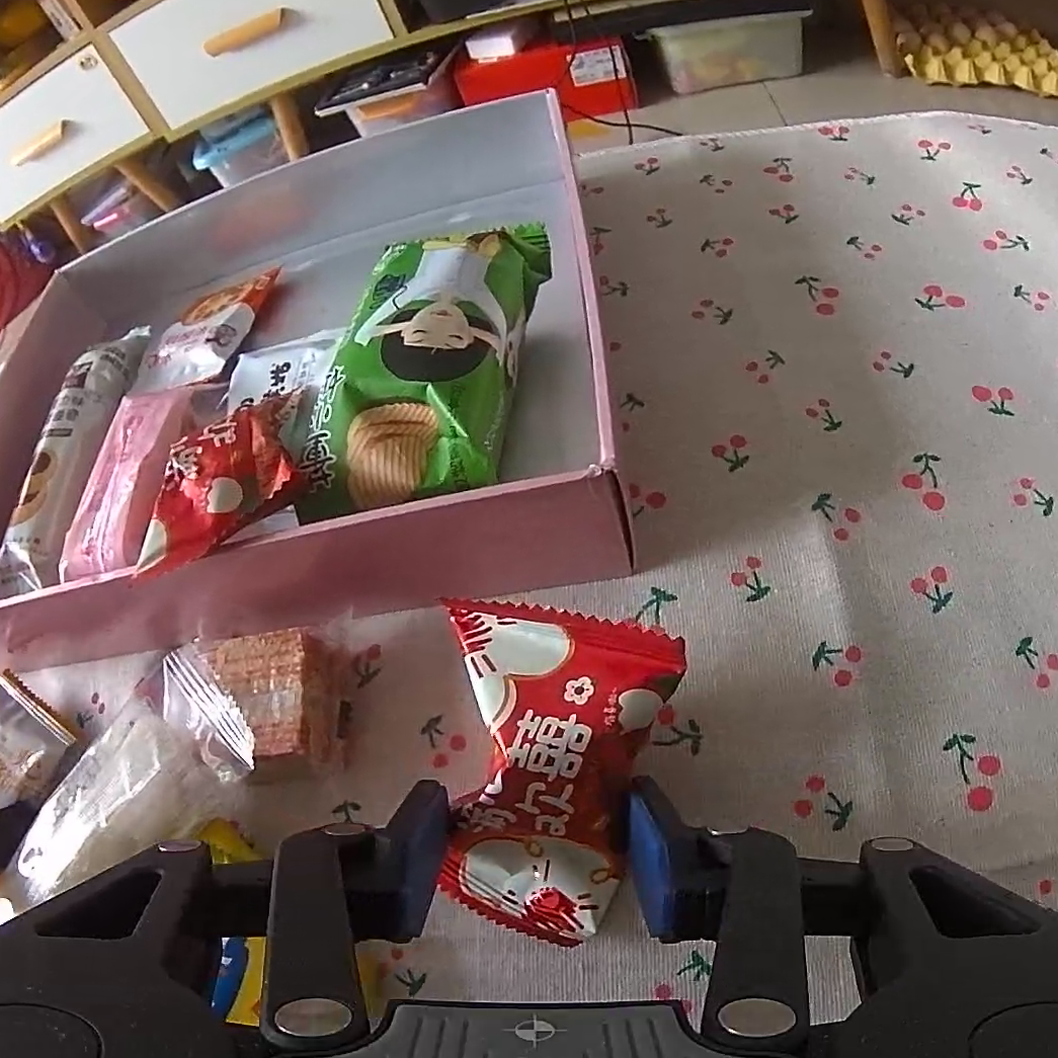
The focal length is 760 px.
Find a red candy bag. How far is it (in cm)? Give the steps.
Pixel: (558, 769)
Edges: (513, 931), (570, 612)
Apparent span = sqrt((570 - 513)^2 + (931 - 612)^2) = 324 px
Physical span ≈ 5.9 cm
Depth = focal length * physical span / apparent span = 760 * 5.9 / 324 = 13.8 cm
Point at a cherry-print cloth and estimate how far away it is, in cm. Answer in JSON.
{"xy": [991, 443], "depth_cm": 18.2}
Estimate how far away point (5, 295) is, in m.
1.104
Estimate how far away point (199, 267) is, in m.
0.300
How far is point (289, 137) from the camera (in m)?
0.903
